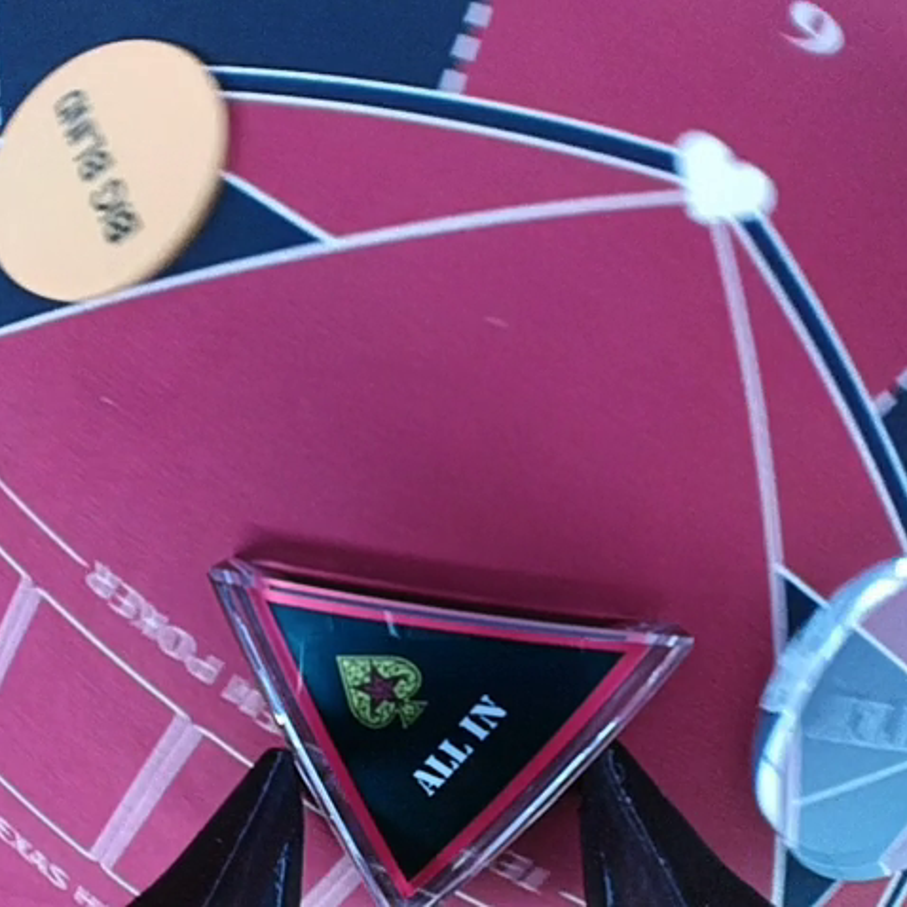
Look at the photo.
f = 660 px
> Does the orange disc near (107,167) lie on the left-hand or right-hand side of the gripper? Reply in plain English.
Left!
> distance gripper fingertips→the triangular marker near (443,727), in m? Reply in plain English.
I'd put it at 0.011 metres.
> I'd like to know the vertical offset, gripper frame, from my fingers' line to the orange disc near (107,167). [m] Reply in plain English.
Nudge it 0.089 metres up.
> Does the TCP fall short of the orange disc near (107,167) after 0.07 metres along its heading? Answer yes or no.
No.
